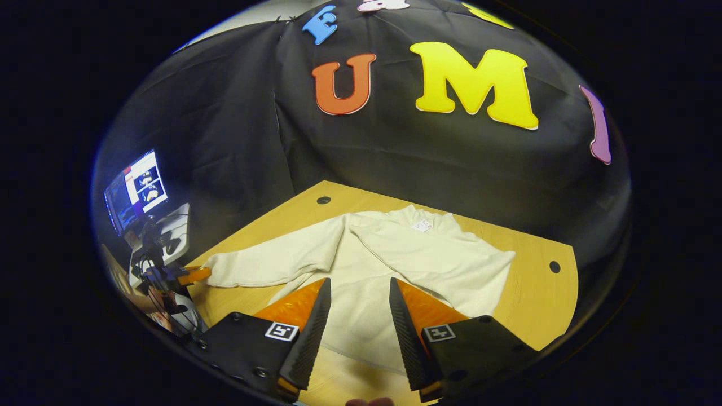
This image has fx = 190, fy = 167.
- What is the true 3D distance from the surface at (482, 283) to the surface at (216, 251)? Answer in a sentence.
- The vector from the surface at (482, 283) to the surface at (216, 251) has a length of 73.2 centimeters.
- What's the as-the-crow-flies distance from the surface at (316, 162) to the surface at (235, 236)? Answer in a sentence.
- As the crow flies, the surface at (316, 162) to the surface at (235, 236) is 53.7 centimeters.
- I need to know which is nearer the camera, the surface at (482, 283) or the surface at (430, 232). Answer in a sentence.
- Of the two, the surface at (482, 283) and the surface at (430, 232), the one nearest the camera is the surface at (482, 283).
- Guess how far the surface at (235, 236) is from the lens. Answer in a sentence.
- The camera depth at the surface at (235, 236) is 49.9 centimeters.
